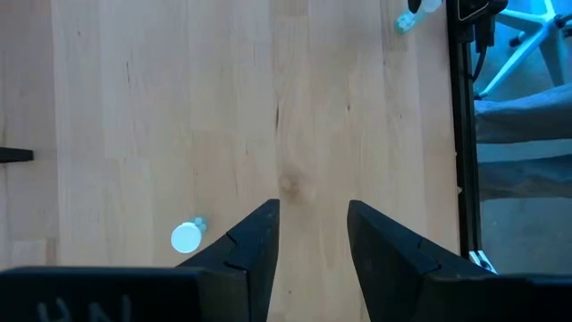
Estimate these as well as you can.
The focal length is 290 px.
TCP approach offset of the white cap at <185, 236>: 13.0 centimeters
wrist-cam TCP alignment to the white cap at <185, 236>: left: 10.5 centimeters, then down: 9.9 centimeters
